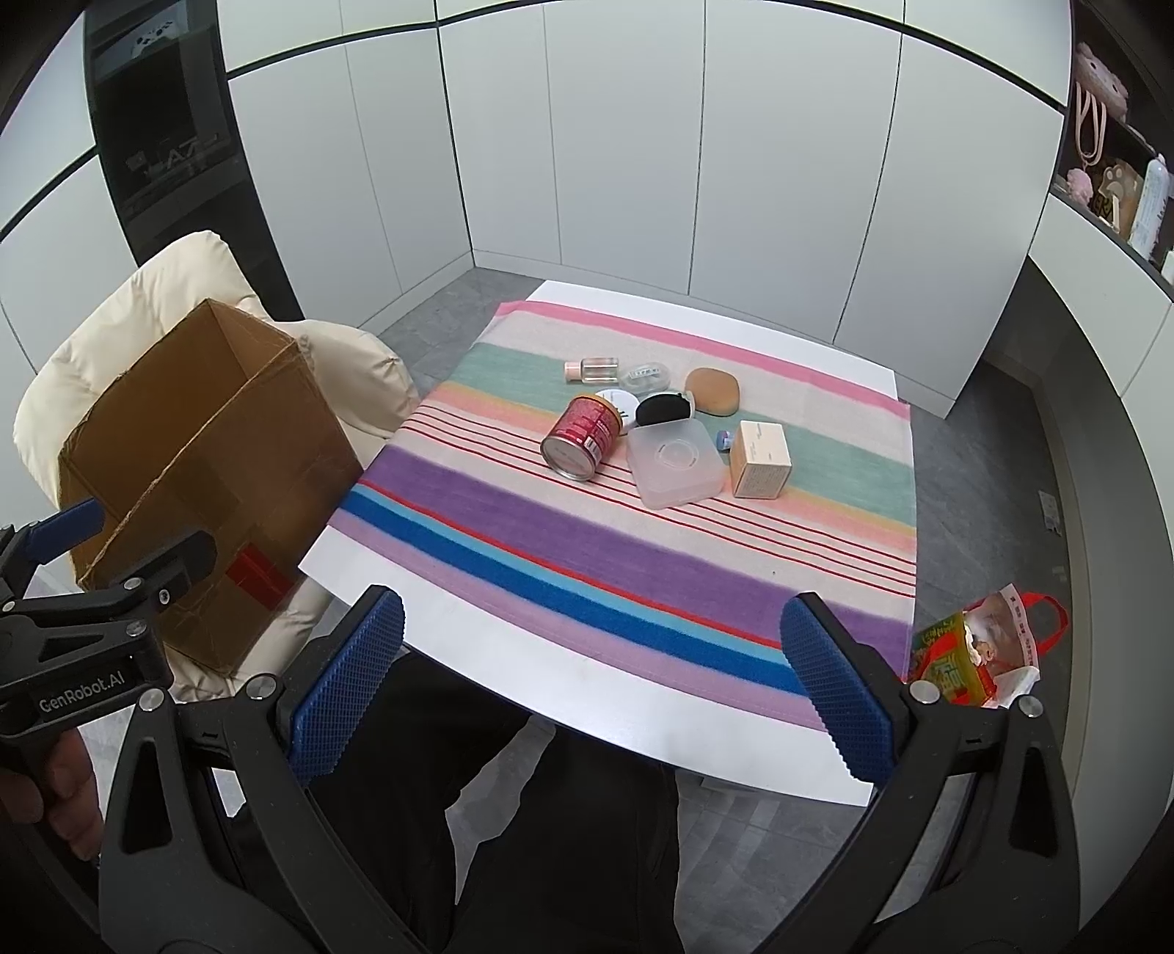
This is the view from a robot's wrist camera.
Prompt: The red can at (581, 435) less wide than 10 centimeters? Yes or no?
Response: yes

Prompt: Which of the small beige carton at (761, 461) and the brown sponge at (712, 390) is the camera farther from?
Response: brown sponge

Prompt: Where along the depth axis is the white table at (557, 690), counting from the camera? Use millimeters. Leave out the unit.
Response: 306

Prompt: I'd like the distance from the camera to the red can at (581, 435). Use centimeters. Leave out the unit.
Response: 39.4

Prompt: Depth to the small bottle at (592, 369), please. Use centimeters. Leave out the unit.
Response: 50.3

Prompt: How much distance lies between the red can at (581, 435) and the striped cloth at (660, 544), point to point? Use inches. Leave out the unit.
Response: 4.6

